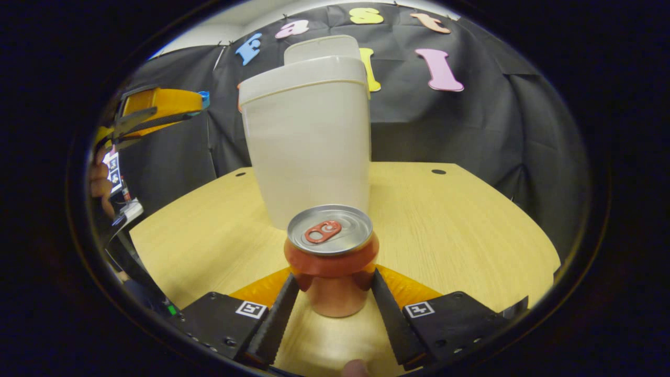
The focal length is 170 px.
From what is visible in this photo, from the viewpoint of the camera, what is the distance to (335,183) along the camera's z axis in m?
0.23

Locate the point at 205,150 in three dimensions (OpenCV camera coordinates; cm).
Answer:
(-90.2, -33.2, 83.8)

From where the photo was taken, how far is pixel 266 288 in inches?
3.75

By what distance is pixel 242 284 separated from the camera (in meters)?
0.16

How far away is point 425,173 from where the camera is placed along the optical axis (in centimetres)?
49.4

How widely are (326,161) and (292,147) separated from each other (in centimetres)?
5.1

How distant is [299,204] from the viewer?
9.90 inches

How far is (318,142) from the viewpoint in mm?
201

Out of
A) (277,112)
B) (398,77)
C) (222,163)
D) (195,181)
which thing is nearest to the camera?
(277,112)

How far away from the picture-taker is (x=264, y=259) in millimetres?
209

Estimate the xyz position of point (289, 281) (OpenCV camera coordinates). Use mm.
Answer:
(-37, 78, 109)

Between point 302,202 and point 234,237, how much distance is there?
0.16 metres

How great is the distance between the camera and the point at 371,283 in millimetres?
121

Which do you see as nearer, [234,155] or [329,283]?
[329,283]

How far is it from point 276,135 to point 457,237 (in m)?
0.32

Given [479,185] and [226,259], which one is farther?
[479,185]

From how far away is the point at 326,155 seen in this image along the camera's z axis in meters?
0.21

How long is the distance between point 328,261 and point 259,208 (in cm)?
32.3

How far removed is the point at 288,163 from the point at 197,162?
1.02 m

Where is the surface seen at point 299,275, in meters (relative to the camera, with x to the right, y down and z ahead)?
(-0.026, 0.064, 0.099)

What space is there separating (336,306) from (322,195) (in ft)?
0.55

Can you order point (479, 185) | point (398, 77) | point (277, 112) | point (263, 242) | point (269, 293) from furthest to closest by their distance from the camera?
point (398, 77) → point (479, 185) → point (263, 242) → point (277, 112) → point (269, 293)

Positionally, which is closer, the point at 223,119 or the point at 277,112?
the point at 277,112
